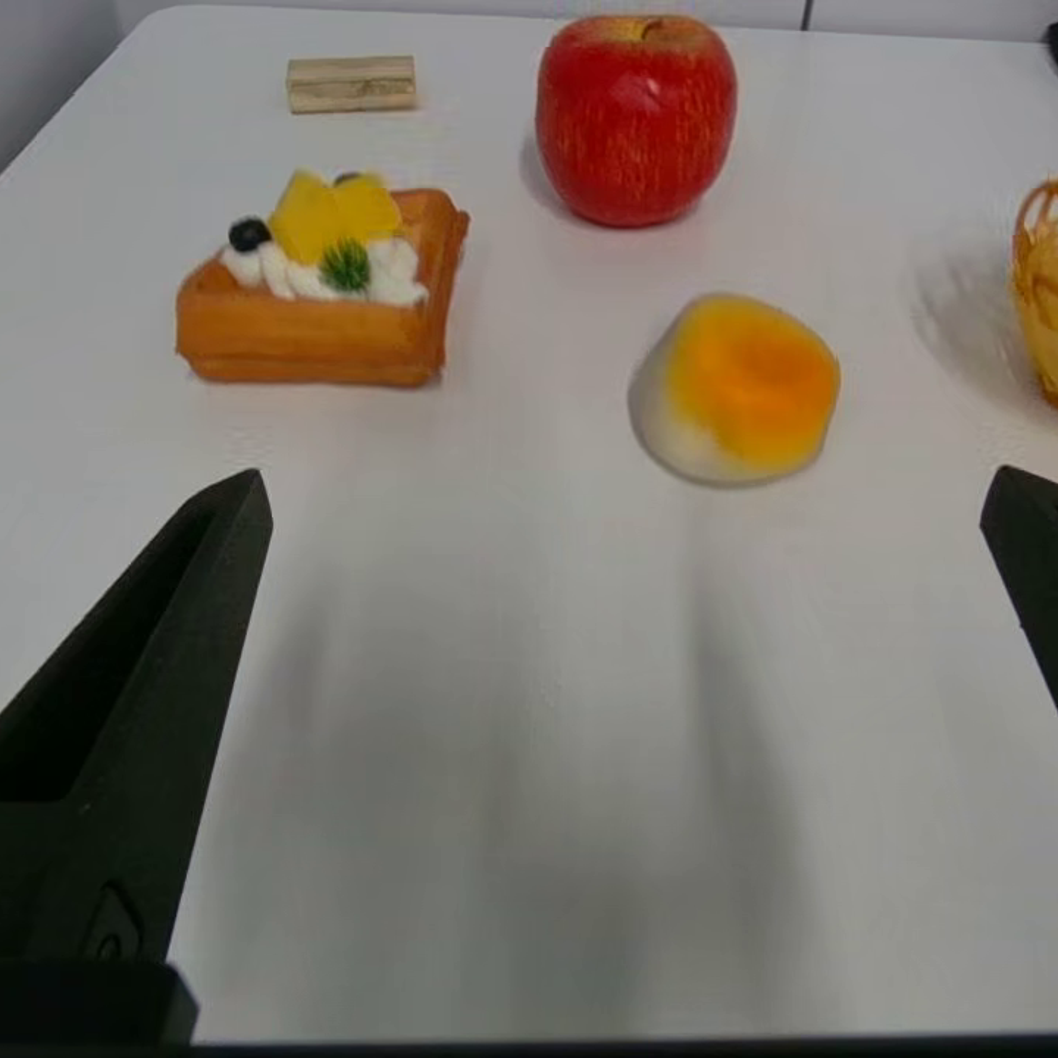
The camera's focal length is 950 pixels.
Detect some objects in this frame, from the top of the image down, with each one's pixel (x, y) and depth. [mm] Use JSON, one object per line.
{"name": "small wooden block", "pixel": [381, 83], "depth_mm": 449}
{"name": "red apple", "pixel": [635, 115], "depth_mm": 340}
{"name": "waffle with fruit", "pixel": [348, 279], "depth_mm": 286}
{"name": "yellow white bun", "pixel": [738, 390], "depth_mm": 270}

